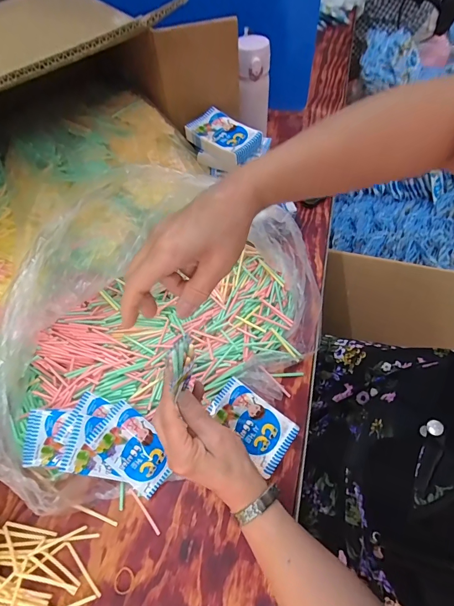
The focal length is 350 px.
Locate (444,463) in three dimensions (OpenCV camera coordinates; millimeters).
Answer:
(144, 106, 233)

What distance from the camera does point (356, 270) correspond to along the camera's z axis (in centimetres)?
72.1

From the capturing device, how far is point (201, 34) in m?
0.521

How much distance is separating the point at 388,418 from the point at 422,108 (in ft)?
0.997

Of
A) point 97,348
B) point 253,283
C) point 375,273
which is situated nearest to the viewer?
point 97,348

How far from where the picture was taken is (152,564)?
0.396 meters

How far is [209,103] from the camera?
64.2 cm

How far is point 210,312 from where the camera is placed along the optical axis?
0.530 m

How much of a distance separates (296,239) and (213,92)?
0.327 metres

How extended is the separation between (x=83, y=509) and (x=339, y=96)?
99.7 cm

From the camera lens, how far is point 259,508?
32.2 cm

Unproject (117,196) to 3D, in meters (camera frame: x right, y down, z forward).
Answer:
(-0.153, -0.147, 0.489)

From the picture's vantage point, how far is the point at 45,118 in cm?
55.5

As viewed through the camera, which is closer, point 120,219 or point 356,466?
point 356,466

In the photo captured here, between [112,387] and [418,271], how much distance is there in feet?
1.953

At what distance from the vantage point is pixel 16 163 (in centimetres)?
52.3

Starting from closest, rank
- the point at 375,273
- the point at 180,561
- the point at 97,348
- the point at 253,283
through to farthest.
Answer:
1. the point at 180,561
2. the point at 97,348
3. the point at 253,283
4. the point at 375,273

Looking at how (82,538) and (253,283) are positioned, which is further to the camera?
(253,283)

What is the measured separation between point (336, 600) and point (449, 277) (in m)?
0.592

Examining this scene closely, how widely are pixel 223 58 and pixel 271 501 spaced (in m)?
0.611

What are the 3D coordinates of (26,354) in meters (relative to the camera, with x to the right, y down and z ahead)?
(-0.248, 0.064, 0.436)

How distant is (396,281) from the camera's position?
71.4 centimetres

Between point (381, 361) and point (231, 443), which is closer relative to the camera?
point (231, 443)
